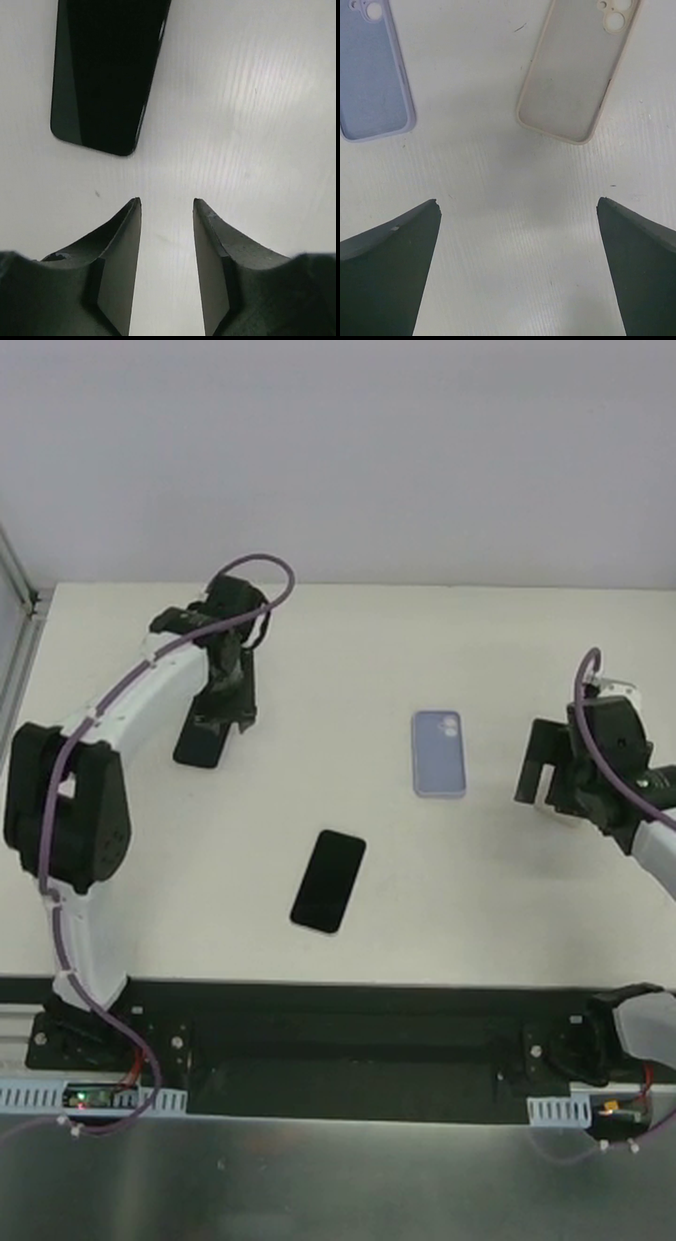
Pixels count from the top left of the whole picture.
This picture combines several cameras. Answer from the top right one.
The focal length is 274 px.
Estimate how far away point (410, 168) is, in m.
0.275
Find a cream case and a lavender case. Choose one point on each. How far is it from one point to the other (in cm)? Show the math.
Cream case: at (576, 70), depth ≈ 25.0 cm
Lavender case: at (362, 70), depth ≈ 26.3 cm
Offset across the image ≈ 20.4 cm
Depth offset = 26.3 - 25.0 = 1.3 cm
Straight-line distance = sqrt(offset across the image^2 + depth offset^2) = sqrt(20.4^2 + 1.3^2) = 20.4 cm
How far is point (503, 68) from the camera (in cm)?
25.6
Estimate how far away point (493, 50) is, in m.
0.254
